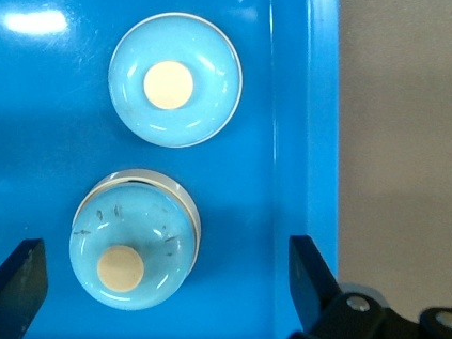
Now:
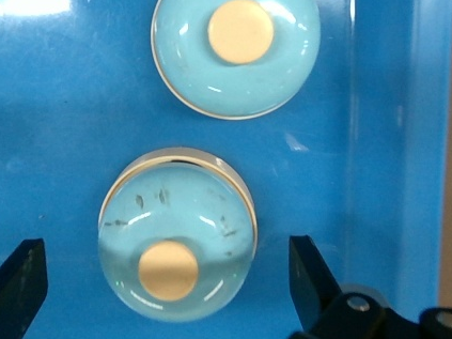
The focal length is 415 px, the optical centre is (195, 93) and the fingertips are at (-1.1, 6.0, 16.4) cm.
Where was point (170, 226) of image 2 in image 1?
[122, 234]
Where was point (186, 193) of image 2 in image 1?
[135, 207]
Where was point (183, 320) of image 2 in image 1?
[141, 306]
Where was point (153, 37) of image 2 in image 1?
[109, 84]
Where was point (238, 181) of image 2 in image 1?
[183, 195]
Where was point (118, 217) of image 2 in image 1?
[83, 228]
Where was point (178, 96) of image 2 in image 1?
[132, 130]
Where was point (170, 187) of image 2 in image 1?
[123, 203]
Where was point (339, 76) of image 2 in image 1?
[264, 104]
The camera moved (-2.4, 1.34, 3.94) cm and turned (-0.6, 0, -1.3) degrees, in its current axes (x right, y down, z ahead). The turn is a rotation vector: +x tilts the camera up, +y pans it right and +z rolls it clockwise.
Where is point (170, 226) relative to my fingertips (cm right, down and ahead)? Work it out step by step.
In image 1: (122, 234)
Lens distortion: small
Corrected for the turn = (122, 234) rotated by (0.6, 0, 1.3) degrees = (119, 227)
Parallax in x = 119 - 170 = -51 px
Pixels from centre = 119 - 195 = -76 px
Depth = (focal length * move right - pixels from centre * move ahead) / parallax = (415 * (-2.4) - (-76) * 3.94) / (-51) = (-996 - (-299.44)) / (-51) = -696.56 / (-51) = 13.7 cm
Right of the camera = (x - centre x) * depth / focal length = (170 - 195) * 13.7 / 415 = -0.8 cm
Down from the camera = (y - centre y) * depth / focal length = (226 - 93) * 13.7 / 415 = 4.4 cm
From the fingertips = (right, down, depth) - fingertips = (-0.8, 4.4, 13.7) - (-1.1, 6.0, 16.4) = (0.3, -1.6, -2.7) cm
Would the fingertips close on that exact spot? no
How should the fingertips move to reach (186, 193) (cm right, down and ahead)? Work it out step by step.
In image 1: (135, 207)
Lens distortion: small
Corrected for the turn = (135, 207) rotated by (0.6, 0, 1.3) degrees = (133, 201)
Parallax in x = 133 - 186 = -53 px
Pixels from centre = 133 - 195 = -62 px
Depth = (focal length * move right - pixels from centre * move ahead) / parallax = (415 * (-2.4) - (-62) * 3.94) / (-53) = (-996 - (-244.28)) / (-53) = -751.72 / (-53) = 14.2 cm
Right of the camera = (x - centre x) * depth / focal length = (186 - 195) * 14.2 / 415 = -0.3 cm
Down from the camera = (y - centre y) * depth / focal length = (193 - 93) * 14.2 / 415 = 3.4 cm
From the fingertips = (right, down, depth) - fingertips = (-0.3, 3.4, 14.2) - (-1.1, 6.0, 16.4) = (0.8, -2.6, -2.2) cm
Would the fingertips close on that exact spot? no
